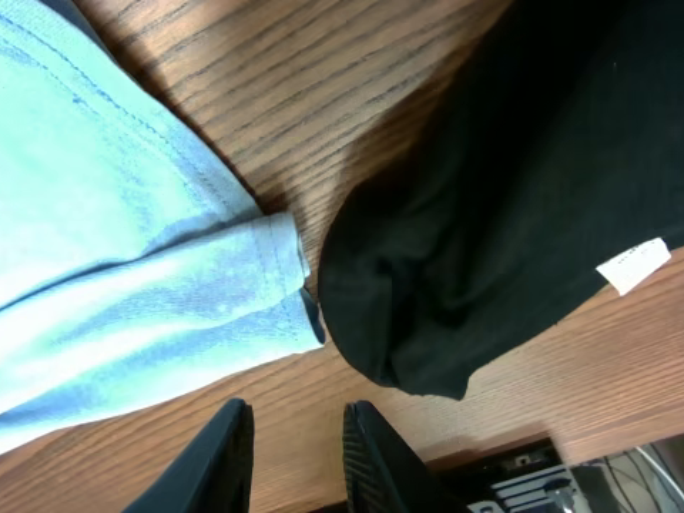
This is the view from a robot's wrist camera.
Which has the larger depth value, pixel (x=630, y=379) or pixel (x=446, y=231)?
=> pixel (x=630, y=379)
Please compare pixel (x=150, y=389) and pixel (x=198, y=157) and say which is nearer to the camera.
=> pixel (x=198, y=157)
Is pixel (x=83, y=254) in excess of 9 centimeters from the lens?
=> yes
How far is pixel (x=455, y=195) from me, looking through this camera? In centimetres, please.
=> approximately 16.6 centimeters
What's the distance from my viewpoint to pixel (x=42, y=318)? In centimetres, please.
=> approximately 18.8 centimeters
how far is it pixel (x=455, y=195) to pixel (x=83, y=254)
In centimetres, please.
=> approximately 14.7 centimeters
